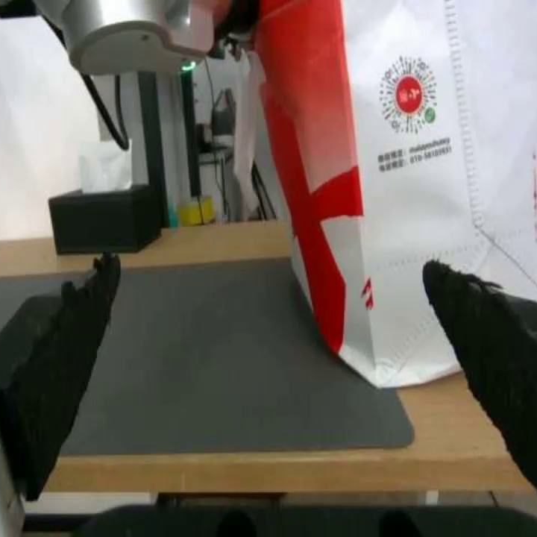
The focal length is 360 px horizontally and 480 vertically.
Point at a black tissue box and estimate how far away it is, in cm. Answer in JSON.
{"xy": [119, 222], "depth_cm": 76.1}
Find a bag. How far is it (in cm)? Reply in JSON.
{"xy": [425, 118], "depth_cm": 30.1}
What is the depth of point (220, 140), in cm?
235.1
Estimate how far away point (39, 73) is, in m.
0.889
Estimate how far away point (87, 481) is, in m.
0.315
